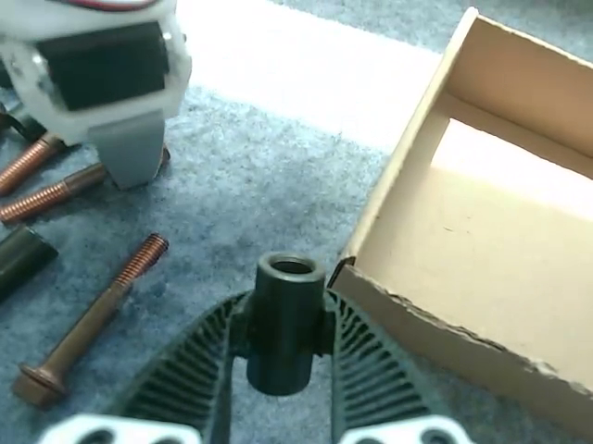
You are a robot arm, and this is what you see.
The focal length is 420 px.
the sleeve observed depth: 10.7 cm.
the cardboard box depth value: 14.4 cm.
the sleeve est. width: 2.0 cm.
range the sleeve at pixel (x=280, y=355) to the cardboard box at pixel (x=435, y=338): 6.3 cm.
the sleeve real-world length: 3.7 cm.
